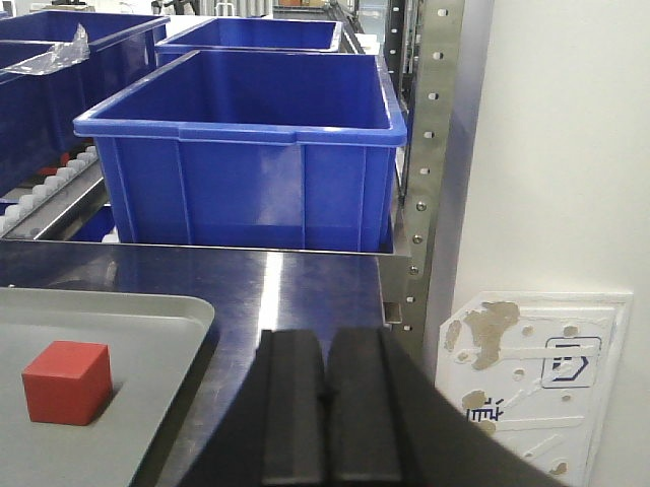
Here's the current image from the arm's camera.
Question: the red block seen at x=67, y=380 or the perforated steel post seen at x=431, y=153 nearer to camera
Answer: The red block

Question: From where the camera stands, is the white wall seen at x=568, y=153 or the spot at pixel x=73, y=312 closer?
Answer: The spot at pixel x=73, y=312

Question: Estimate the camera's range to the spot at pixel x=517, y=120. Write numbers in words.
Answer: Seventy-four centimetres

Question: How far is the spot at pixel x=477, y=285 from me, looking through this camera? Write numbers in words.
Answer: Eighty-two centimetres

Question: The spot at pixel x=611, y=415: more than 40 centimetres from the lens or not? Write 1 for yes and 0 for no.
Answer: 1

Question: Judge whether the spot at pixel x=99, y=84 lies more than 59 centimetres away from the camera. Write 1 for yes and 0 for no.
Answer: 1

